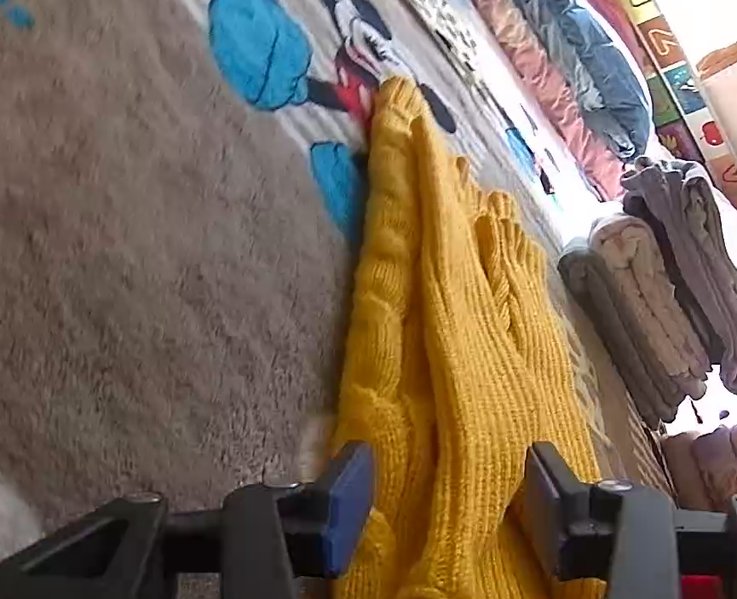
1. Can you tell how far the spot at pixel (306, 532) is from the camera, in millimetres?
98
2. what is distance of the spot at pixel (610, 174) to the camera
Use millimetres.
1385
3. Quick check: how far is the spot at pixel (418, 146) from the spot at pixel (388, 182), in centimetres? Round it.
4
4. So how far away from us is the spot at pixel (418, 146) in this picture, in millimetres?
362
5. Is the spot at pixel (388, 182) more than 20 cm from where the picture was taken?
yes
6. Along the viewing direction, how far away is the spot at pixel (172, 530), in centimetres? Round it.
9
